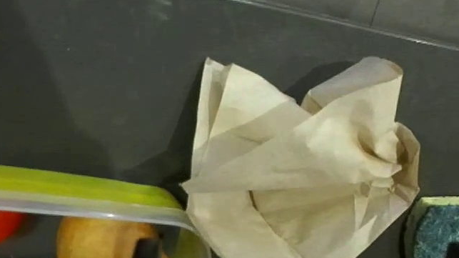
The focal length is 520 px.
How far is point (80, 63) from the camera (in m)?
0.32
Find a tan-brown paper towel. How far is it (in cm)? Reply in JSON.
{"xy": [301, 186], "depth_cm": 32.0}
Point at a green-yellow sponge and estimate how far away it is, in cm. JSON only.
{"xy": [450, 218], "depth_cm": 43.0}
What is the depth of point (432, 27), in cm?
128.2
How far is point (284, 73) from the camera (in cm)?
35.8
